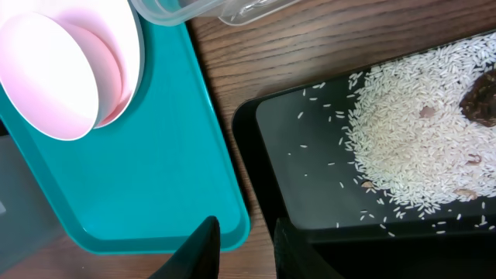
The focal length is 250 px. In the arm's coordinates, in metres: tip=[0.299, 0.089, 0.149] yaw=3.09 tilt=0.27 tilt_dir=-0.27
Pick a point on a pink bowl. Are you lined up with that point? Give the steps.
Pink bowl: pixel (60, 80)
Where the gripper would land: (290, 118)
Offset right in the picture ≈ -0.263 m
Offset up in the picture ≈ 0.023 m
Picture right, in the arm's axes = (cos(yaw), sin(yaw)) = (cos(3.09), sin(3.09)) = (-0.999, 0.052)
Picture up, in the arm's axes = (-sin(yaw), cos(yaw)) = (-0.052, -0.999)
Move = offset right × picture right + offset up × picture up = -0.263 × (-0.999, 0.052) + 0.023 × (-0.052, -0.999) = (0.262, -0.037) m
Goal = tip + move = (0.299, 0.089) + (0.262, -0.037) = (0.561, 0.052) m
Length of the move = √(0.262² + (-0.037)²) = 0.265 m
Lined up (within 0.02 m)? 0.265 ≥ 0.02, so no
